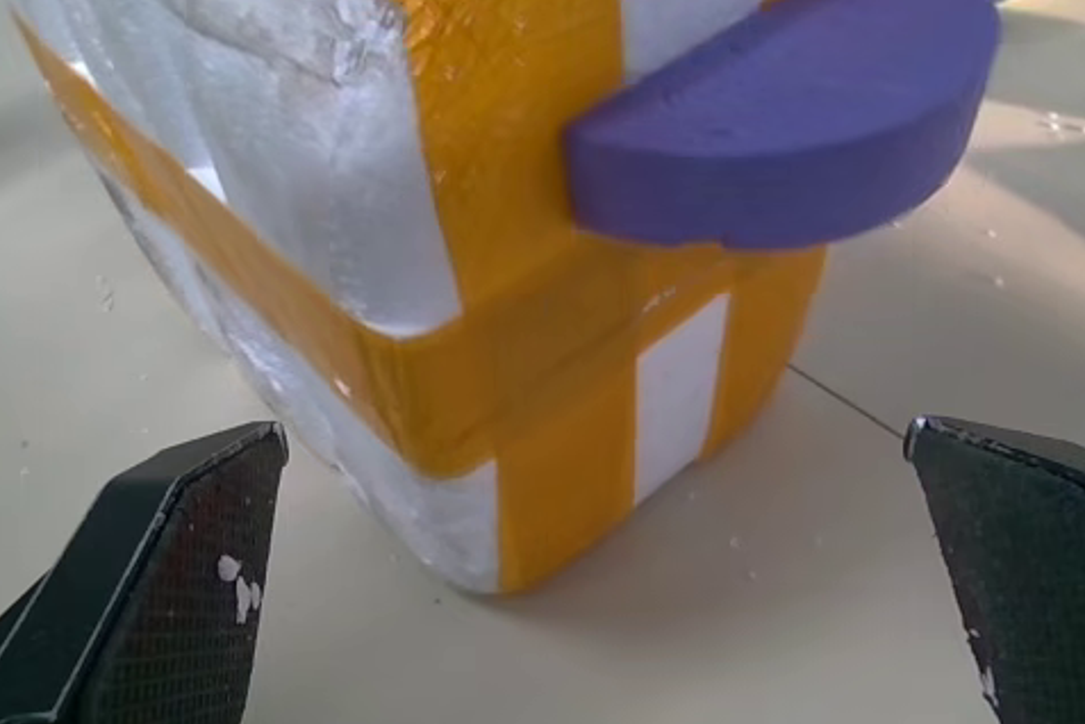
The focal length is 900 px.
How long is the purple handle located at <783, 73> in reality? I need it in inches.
3.4 in
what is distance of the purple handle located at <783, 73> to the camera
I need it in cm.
16.5 cm
